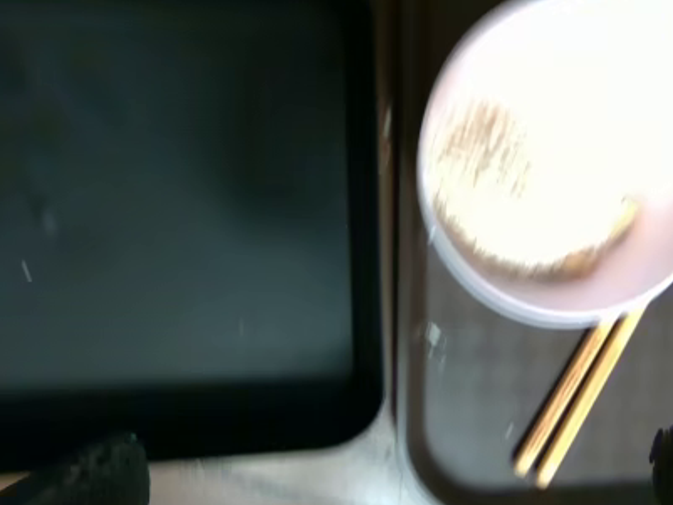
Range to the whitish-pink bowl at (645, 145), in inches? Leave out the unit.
8.6
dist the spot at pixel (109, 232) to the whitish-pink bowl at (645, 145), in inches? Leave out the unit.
9.0
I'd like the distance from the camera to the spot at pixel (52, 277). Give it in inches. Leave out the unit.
9.5
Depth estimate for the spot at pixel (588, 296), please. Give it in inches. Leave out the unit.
8.2
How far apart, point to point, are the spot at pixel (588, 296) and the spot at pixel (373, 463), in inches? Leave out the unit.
4.9
